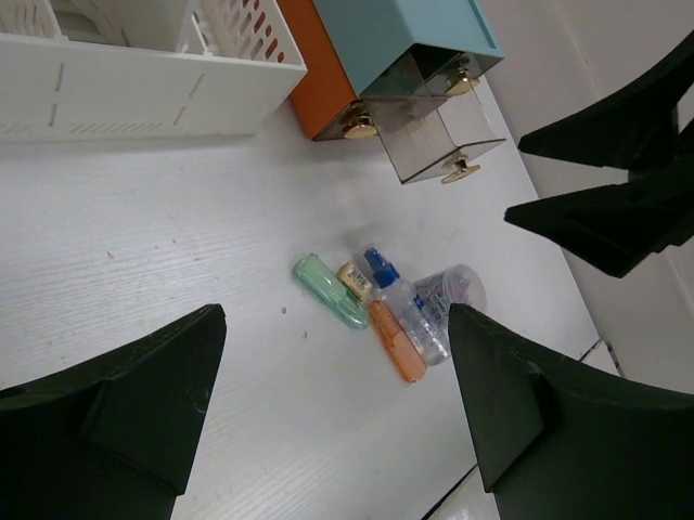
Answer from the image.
Q1. Quick check: is the bottle at (398,293) too wide for fingers that open to 4.5cm? Write 1 for yes and 0 for no.
A1. 0

Q2. As the camera sees it, how much left or right, up or down, and forward or back does the orange case at (323,92) need to travel to get to the bottle at (398,293)?
A2. Right by 7.0cm, down by 18.4cm, forward by 1.6cm

